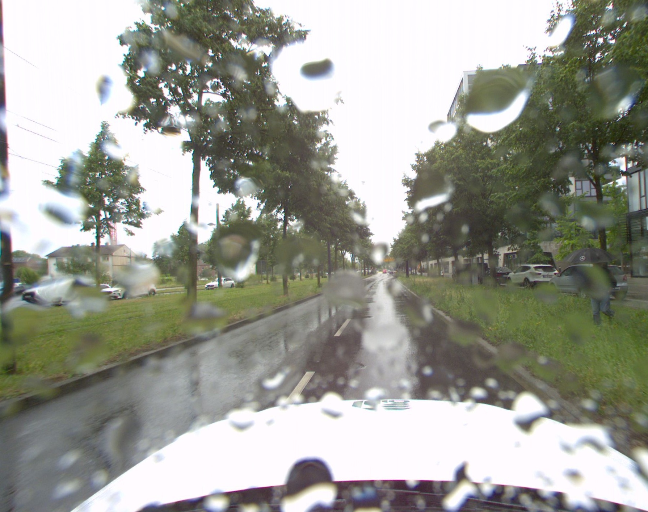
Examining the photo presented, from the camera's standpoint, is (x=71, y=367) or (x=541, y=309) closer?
(x=71, y=367)

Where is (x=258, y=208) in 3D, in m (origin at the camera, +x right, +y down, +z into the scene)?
(-3.42, -2.60, 20.45)

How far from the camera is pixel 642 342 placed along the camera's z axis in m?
4.87

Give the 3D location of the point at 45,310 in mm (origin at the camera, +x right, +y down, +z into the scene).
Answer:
(-13649, 2722, 19913)

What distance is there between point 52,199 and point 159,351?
1866 centimetres

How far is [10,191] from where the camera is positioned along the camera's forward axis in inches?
236

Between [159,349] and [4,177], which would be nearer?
[4,177]

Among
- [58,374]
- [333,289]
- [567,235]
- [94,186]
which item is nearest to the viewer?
[58,374]

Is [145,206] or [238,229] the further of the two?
[238,229]

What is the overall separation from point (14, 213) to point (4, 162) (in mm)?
737

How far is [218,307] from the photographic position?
1630cm

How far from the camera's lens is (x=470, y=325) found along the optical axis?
7.89m

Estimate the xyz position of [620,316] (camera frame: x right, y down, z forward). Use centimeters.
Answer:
(639, 128, 665)

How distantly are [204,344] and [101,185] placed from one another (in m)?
17.4

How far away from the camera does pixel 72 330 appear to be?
11.3m

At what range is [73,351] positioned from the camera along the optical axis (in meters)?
7.51

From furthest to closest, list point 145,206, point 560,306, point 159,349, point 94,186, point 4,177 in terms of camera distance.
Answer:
1. point 145,206
2. point 94,186
3. point 560,306
4. point 159,349
5. point 4,177

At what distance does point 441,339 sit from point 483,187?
1324 cm

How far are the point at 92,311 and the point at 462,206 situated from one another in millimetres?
18143

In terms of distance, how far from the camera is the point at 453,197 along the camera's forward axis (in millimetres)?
18956

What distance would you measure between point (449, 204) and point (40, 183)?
21.9 metres

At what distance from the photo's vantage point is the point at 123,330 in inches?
412

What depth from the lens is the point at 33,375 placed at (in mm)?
5565
